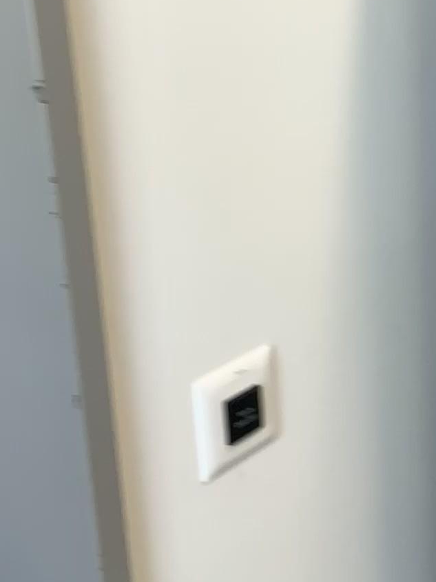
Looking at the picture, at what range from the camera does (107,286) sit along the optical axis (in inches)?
32.5

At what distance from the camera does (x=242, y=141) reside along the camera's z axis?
2.92ft

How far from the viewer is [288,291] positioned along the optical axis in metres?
0.97

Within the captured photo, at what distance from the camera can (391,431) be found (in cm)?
114

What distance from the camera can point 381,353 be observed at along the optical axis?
1094mm

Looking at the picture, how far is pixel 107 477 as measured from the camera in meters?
0.84

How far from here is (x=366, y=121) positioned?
100 centimetres

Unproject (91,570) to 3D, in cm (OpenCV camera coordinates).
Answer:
(-9, 21, 86)

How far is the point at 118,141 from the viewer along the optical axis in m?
0.80

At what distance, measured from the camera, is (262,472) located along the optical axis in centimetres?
100
